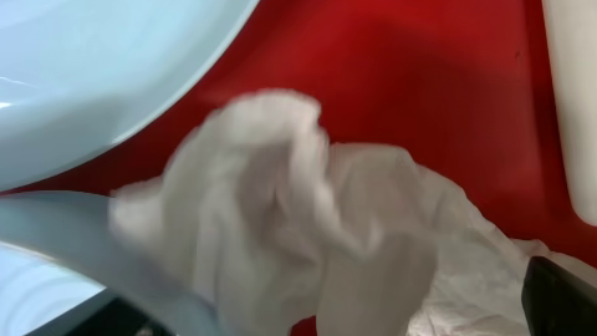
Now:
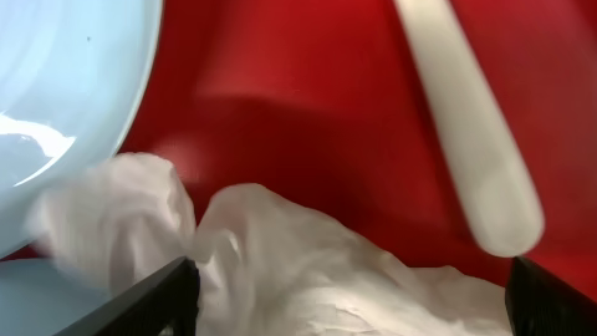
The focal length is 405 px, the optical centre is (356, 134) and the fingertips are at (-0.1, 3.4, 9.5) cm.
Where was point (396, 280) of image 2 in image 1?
[496, 247]
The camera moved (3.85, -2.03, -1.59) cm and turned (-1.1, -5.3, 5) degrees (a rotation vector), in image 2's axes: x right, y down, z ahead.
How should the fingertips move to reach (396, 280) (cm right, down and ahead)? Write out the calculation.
In image 1: (496, 247)
Lens distortion: small
With the camera's turn undone = (496, 247) rotated by (1.1, 5.3, -5) degrees = (548, 228)
Disparity in x = 548 - 396 = 152 px
Pixels from centre = 548 - 356 = 192 px
Depth = (focal length · move right - pixels from centre · move ahead) / disparity = (405 · 3.85 - 192 · (-1.59)) / 152 = (1559.25 - (-305.28)) / 152 = 1864.53 / 152 = 12.3 cm
Right of the camera = (x - centre x) · depth / focal length = (396 - 356) · 12.3 / 405 = 1.2 cm
Down from the camera = (y - centre y) · depth / focal length = (280 - 134) · 12.3 / 405 = 4.4 cm
Offset = (right, down, depth) - fingertips = (1.2, 4.4, 12.3) - (-0.1, 3.4, 9.5) = (1.3, 1.0, 2.8) cm
Between the fingers? no
